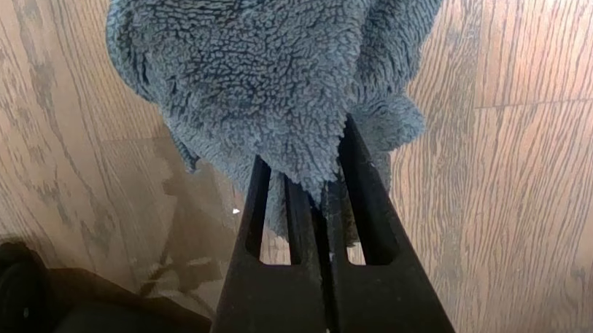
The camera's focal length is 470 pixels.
[request] What's the camera's distance to the surface at (114, 248)?
[reply] 21.0 in
[request] What's the camera's distance to the surface at (549, 88)?
[reply] 18.4 in
[request] What's the camera's distance to the surface at (465, 249)?
[reply] 21.5 in
[request] What's the camera's distance to the surface at (578, 280)?
[reply] 22.9 in
[request] What's the camera's distance to the surface at (65, 249)?
[reply] 21.0 in
[request] What's the camera's distance to the surface at (133, 200)?
[reply] 19.9 in
[request] Check whether the distance from the camera to the surface at (33, 196) is below 12 in.
[reply] no
[request] Measure how far the surface at (33, 196) and the surface at (133, 200) are from each other.
[reply] 4.4 in
